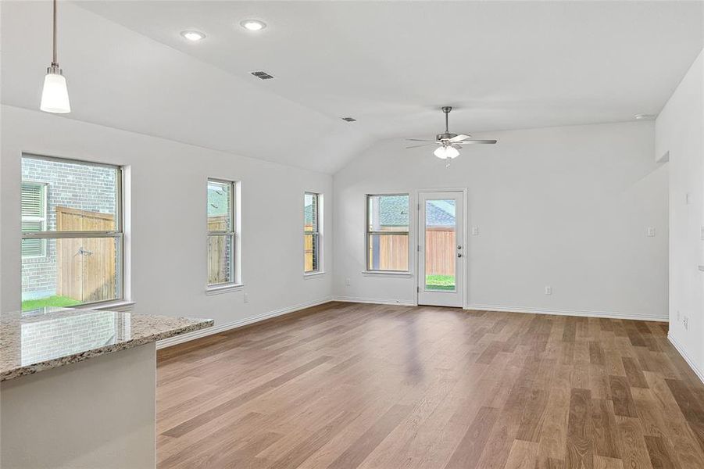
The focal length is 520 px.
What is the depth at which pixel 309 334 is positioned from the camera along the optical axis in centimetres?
644

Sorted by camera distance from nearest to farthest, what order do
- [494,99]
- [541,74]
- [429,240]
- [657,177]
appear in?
1. [541,74]
2. [494,99]
3. [657,177]
4. [429,240]

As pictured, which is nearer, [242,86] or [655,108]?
[242,86]

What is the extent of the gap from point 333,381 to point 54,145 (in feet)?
10.5

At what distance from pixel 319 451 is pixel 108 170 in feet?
12.1

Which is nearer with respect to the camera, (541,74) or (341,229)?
(541,74)

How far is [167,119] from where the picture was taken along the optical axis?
5453 mm

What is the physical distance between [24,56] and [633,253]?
763 centimetres

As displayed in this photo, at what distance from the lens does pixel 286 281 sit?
26.6 ft

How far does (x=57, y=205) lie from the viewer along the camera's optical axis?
15.6 ft

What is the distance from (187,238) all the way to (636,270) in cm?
621

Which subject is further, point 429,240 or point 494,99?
point 429,240

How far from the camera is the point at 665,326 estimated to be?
7.00 metres

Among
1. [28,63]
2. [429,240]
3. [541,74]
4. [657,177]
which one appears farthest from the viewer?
[429,240]

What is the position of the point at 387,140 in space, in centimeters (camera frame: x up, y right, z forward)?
(163, 61, 908)

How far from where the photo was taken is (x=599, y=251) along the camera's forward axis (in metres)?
7.73

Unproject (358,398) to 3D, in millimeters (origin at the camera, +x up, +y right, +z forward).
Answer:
(-1264, 48, 4039)

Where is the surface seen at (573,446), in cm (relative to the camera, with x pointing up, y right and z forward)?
(-126, 132, 312)

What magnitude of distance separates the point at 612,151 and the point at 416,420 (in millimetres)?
5845

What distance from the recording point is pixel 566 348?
5.74 metres

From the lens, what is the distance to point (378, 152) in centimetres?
916

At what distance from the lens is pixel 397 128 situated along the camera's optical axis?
26.6 ft

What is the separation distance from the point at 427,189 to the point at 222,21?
216 inches
